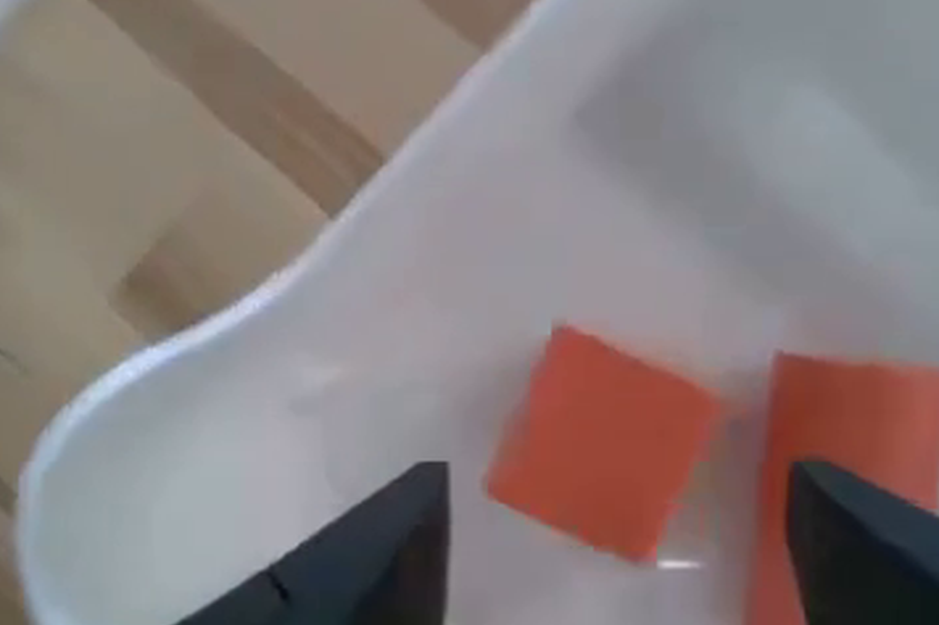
<question>teleop check: sideways distance from claw to the white bin at (x=927, y=117)?</question>
<answer>63 mm to the right</answer>
<question>Depth estimate for the white bin at (x=927, y=117), please.</question>
<answer>~165 mm</answer>
